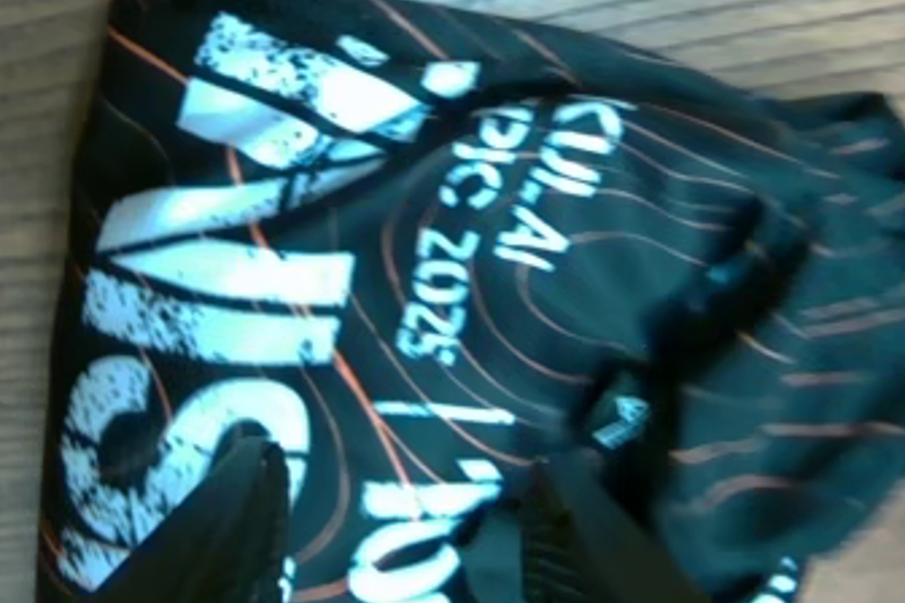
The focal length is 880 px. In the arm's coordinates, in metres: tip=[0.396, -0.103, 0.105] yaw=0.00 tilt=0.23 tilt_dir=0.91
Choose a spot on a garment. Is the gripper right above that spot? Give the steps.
Garment: pixel (467, 246)
Where the gripper would land: (347, 227)
Error right in the image ~ 0.025 m
Error up in the image ~ -0.006 m
Image right, in the arm's axes = (cos(yaw), sin(yaw)) = (cos(0.00), sin(0.00)) = (1.000, 0.000)
Image up, in the arm's axes = (-sin(yaw), cos(yaw)) = (0.000, 1.000)
Move = error right * image right + error up * image up = 0.025 * (1.000, 0.000) + (-0.006) * (0.000, 1.000) = (0.025, -0.006) m
Goal = tip + move = (0.396, -0.103) + (0.025, -0.006) = (0.421, -0.109) m
Length of the move = sqrt(0.025**2 + (-0.006)**2) = 0.026 m
Lined up (within 0.02 m)? 0.026 >= 0.02, so no
